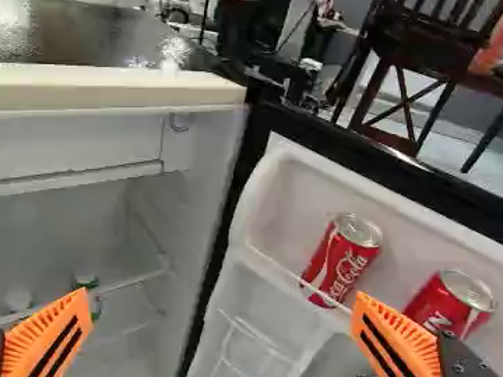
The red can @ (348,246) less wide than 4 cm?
no
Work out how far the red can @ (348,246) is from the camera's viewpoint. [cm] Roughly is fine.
34 cm from the camera.
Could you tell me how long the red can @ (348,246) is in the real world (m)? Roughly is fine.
Probably 0.09 m.
